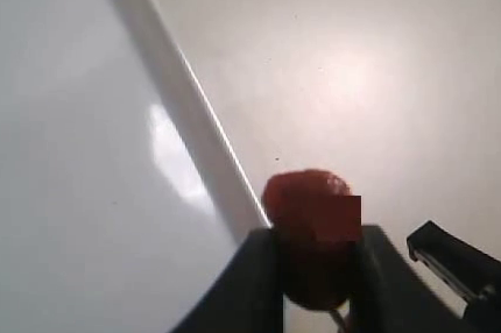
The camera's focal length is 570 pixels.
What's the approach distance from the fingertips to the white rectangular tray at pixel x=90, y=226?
11.3 cm.
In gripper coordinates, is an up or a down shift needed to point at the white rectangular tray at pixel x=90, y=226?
Down.
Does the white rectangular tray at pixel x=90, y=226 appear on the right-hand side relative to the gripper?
No.
